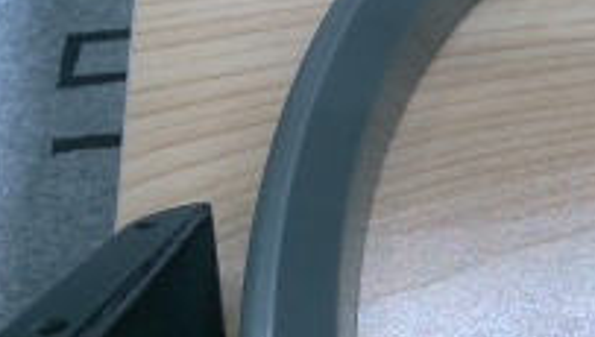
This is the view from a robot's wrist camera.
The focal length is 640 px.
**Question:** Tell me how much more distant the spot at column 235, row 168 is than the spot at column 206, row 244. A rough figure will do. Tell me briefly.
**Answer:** The spot at column 235, row 168 sits 3 centimetres further back.

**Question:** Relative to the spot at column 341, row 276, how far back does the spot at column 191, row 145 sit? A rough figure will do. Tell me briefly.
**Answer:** About 4 centimetres.

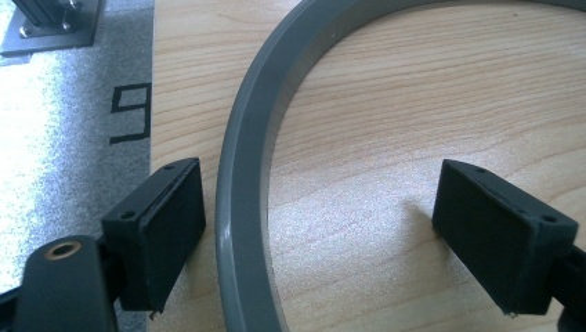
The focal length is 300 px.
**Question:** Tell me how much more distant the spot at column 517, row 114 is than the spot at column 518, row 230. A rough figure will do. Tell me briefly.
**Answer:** The spot at column 517, row 114 sits 6 centimetres further back.

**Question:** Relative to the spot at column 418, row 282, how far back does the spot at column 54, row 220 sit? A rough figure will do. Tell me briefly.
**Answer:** About 64 centimetres.

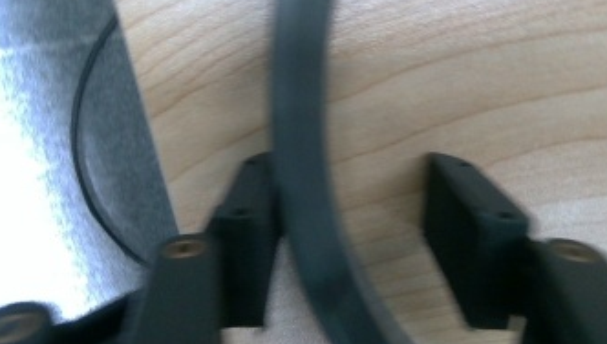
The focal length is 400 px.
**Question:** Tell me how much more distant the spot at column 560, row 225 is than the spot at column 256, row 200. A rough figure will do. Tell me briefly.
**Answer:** The spot at column 560, row 225 sits 3 centimetres further back.

